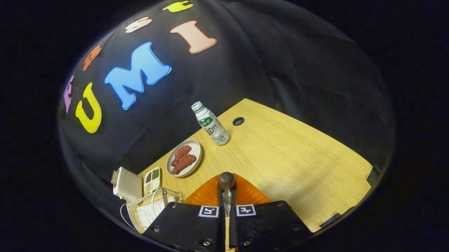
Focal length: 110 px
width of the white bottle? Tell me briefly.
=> The white bottle: about 2.4 inches.
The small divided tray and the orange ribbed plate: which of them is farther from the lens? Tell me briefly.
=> The small divided tray is further away.
